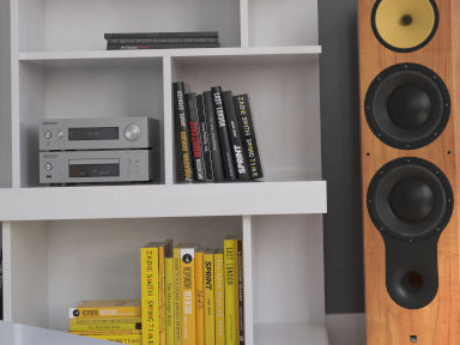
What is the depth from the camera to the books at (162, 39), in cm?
294.9
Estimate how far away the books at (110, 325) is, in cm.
279.6
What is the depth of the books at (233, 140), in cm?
290.7
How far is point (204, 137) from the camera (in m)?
2.88
